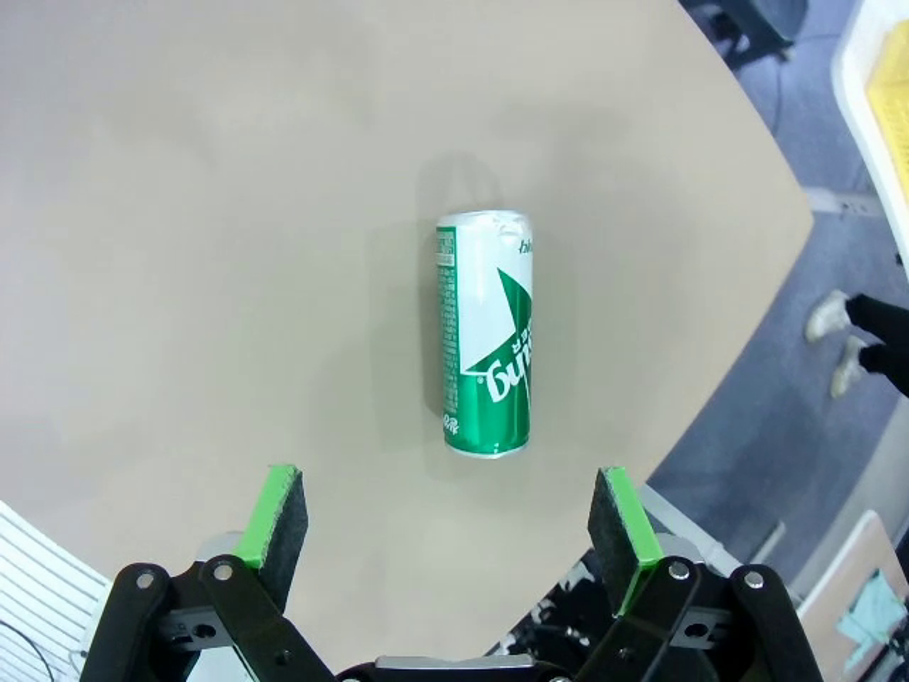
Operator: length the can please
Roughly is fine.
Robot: About 14 centimeters.
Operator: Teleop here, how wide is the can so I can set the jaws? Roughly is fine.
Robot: About 5 centimeters.
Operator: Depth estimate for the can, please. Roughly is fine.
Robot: About 26 centimeters.
